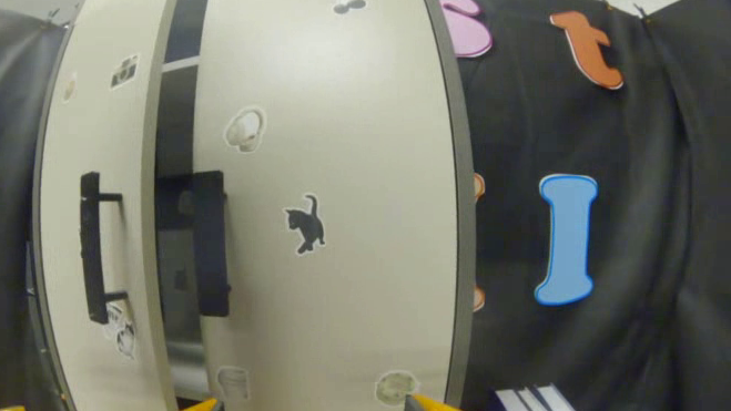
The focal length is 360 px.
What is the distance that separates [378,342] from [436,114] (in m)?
0.254

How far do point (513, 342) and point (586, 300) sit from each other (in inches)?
8.03

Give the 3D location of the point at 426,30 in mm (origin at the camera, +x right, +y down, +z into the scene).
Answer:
(73, -217, 338)

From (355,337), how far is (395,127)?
0.757ft

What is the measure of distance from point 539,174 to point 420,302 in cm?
52.6

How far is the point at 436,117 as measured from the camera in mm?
327

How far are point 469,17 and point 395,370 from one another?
85.3cm

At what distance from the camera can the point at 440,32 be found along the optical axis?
13.18 inches

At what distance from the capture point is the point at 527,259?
683 millimetres

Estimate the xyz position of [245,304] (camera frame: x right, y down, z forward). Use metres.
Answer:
(-0.122, 0.114, 0.331)

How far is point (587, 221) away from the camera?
66.9 cm

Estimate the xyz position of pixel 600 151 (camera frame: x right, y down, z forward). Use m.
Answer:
(0.540, -0.161, 0.672)

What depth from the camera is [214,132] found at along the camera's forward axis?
0.356 metres

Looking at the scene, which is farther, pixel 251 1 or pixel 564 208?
pixel 564 208

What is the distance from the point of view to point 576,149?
0.680 metres

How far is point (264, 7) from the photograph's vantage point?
366 millimetres

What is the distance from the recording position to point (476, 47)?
2.346 feet

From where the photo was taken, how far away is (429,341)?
0.308 m

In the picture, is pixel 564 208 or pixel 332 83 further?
pixel 564 208

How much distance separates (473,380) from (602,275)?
0.402 m

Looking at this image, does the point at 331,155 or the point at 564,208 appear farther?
the point at 564,208
